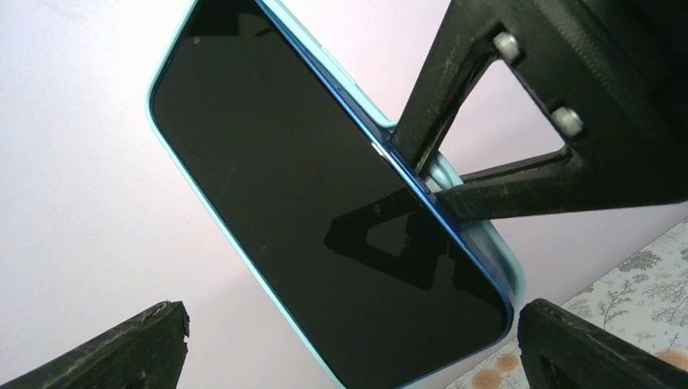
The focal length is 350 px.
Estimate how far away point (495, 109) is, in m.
0.478
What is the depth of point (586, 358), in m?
0.067
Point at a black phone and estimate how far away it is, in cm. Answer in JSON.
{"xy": [395, 305], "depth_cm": 10.8}
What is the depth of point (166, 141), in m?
0.143
